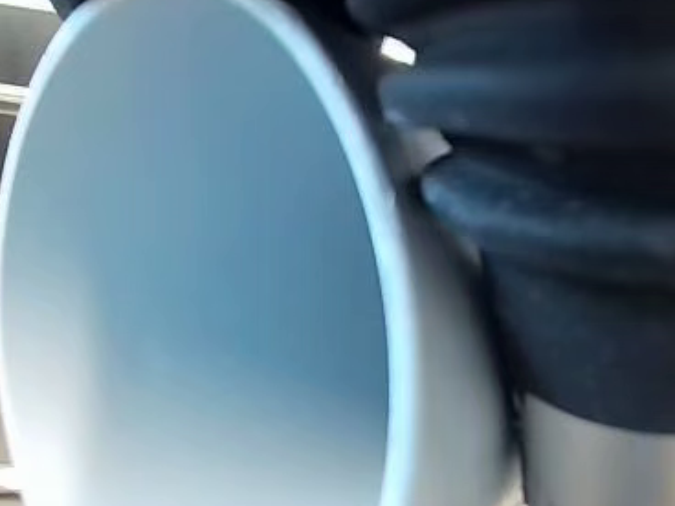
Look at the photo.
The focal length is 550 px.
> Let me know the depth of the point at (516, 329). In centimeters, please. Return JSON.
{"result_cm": 6.2}
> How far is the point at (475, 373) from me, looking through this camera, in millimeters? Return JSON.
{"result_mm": 65}
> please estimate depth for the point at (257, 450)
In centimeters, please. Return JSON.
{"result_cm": 10.1}
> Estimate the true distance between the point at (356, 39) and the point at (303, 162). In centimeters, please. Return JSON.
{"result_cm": 3.4}
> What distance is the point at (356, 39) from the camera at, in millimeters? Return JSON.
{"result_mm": 62}
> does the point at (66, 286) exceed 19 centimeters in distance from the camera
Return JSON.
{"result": false}
